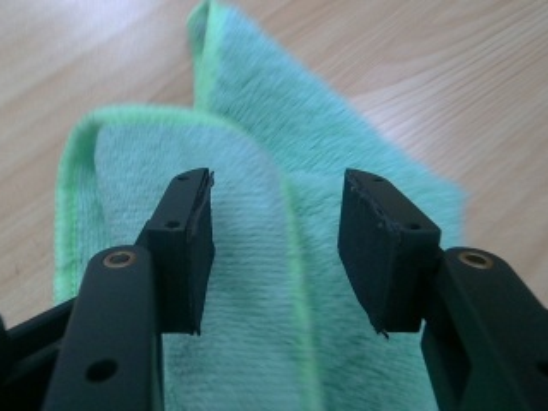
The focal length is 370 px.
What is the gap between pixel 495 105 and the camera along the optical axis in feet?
0.580

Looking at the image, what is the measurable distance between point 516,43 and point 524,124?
4.8 centimetres

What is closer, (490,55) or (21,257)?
(21,257)

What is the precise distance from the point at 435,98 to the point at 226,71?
0.099 m

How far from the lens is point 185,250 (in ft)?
0.249

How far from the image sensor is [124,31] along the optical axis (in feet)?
0.616

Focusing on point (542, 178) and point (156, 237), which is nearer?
point (156, 237)

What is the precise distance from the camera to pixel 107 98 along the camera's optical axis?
0.172 meters

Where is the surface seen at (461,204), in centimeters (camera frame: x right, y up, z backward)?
(7.7, 0.0, -15.8)

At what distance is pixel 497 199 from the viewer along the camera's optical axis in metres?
0.159

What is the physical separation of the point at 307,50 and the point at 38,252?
6.03 inches

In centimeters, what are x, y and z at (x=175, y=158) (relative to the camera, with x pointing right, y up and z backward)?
(-3.4, 1.6, -12.7)

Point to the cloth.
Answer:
[268,112]

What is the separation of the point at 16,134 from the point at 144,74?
2.58 inches

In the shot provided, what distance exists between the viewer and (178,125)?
0.130 m

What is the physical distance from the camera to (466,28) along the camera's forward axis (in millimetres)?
194

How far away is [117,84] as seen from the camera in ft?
0.576

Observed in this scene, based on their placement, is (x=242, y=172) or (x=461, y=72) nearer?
(x=242, y=172)
